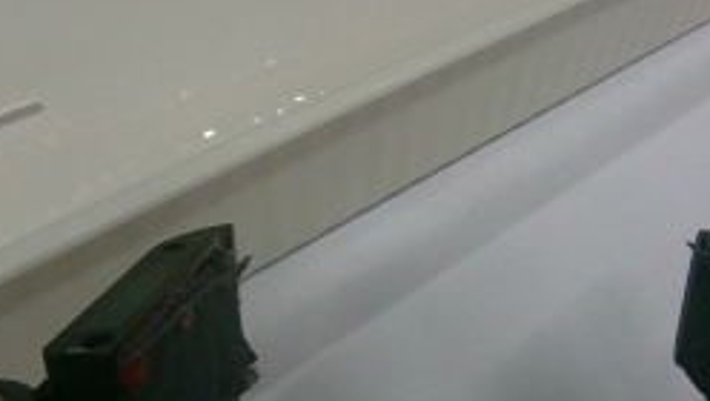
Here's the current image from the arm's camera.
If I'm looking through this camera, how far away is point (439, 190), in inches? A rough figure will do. about 6 in
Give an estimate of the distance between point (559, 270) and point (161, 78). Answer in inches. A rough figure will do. about 5 in
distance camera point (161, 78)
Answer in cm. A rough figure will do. about 17 cm
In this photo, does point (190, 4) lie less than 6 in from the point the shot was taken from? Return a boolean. false
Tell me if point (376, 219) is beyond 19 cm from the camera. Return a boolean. false
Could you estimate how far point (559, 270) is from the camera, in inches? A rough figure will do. about 5 in
